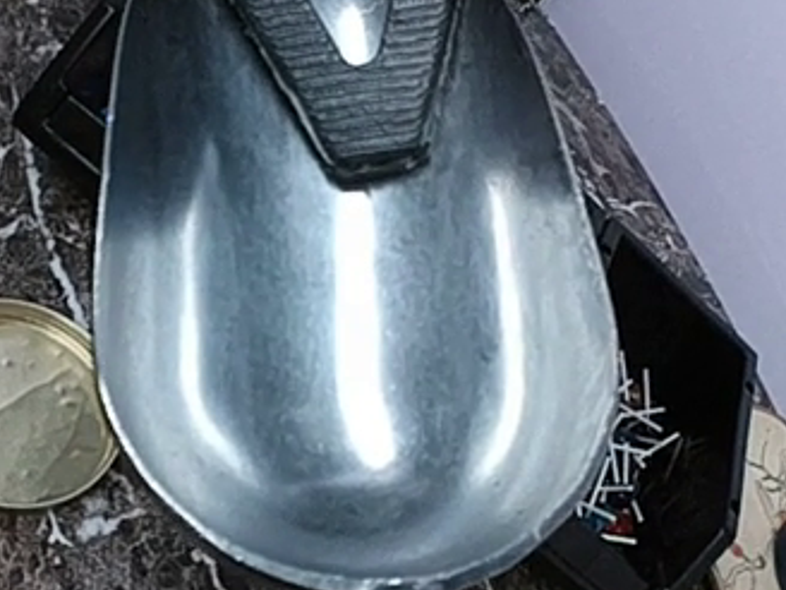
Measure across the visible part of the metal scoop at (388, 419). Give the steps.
Physical size ≈ 5.5 cm
Endpoints: (103, 391), (604, 441)
Size in the image = √((604 - 103)² + (441 - 391)²) = 503 px
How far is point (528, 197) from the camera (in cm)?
11.0
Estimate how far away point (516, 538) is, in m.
0.082
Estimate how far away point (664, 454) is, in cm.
42.3
